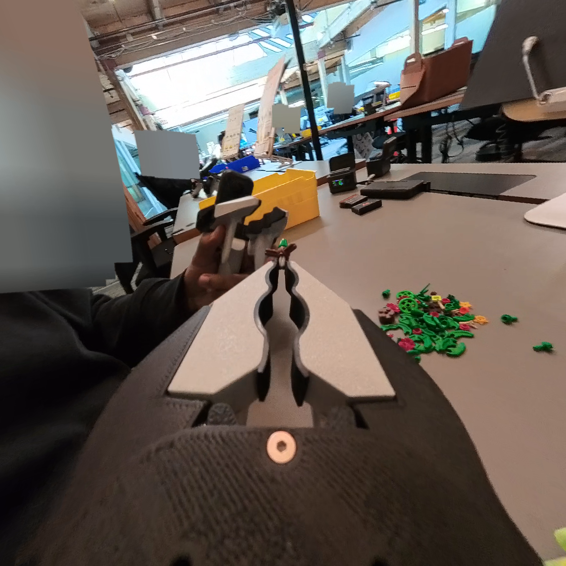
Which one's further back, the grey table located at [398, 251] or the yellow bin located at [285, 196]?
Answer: the yellow bin
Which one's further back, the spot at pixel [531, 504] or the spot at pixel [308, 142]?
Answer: the spot at pixel [308, 142]
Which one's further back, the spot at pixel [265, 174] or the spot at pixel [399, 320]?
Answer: the spot at pixel [265, 174]
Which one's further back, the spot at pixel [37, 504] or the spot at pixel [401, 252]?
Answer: the spot at pixel [401, 252]
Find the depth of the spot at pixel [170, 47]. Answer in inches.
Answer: 186.9 in
